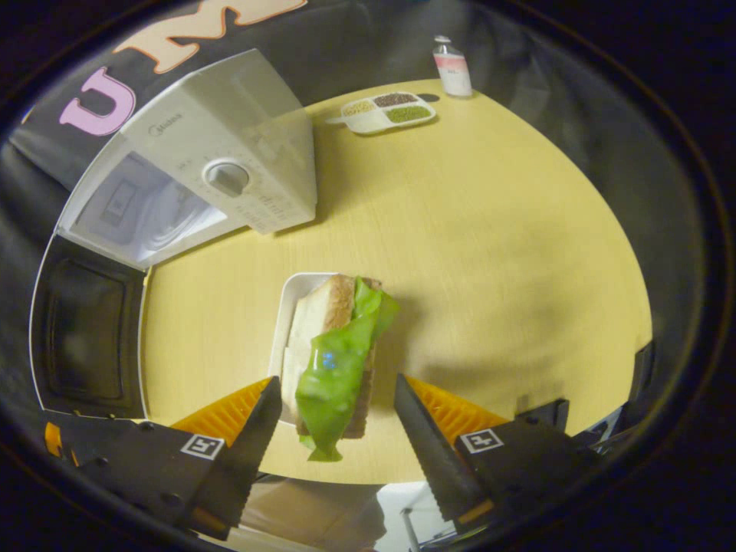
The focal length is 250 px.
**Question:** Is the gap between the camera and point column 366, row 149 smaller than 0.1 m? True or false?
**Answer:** False.

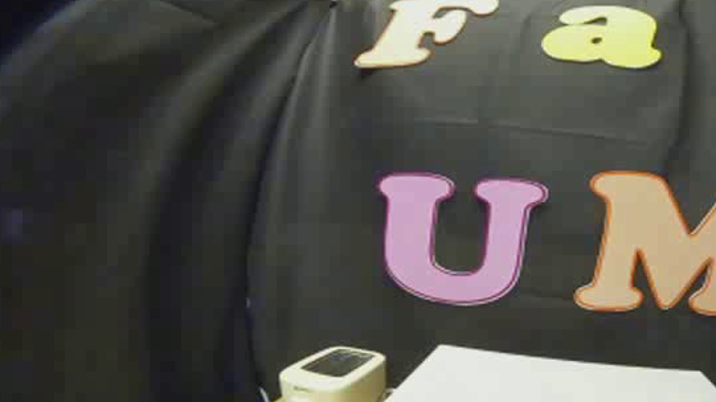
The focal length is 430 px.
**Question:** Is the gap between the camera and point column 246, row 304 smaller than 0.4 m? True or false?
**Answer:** False.

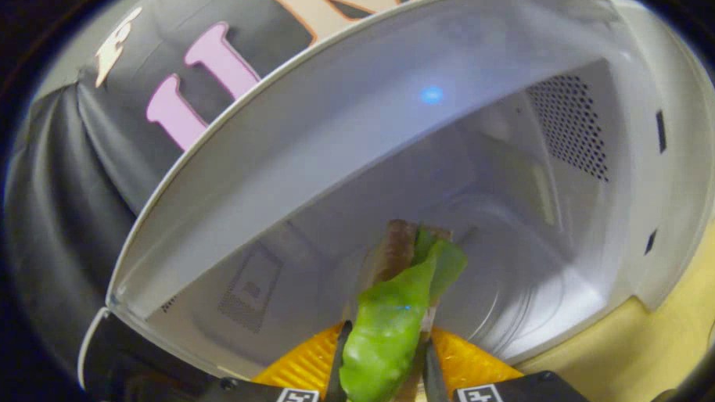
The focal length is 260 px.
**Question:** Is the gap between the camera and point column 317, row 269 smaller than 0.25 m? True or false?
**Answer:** False.

